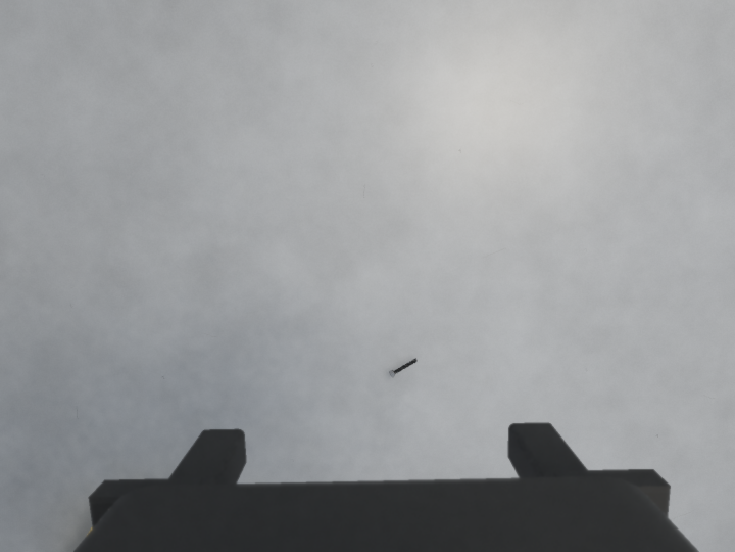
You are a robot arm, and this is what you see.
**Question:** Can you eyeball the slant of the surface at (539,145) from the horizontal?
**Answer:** 0 degrees.

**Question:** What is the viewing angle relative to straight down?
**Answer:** 11 degrees.

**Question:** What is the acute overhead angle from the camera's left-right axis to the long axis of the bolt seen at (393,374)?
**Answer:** 31 degrees.

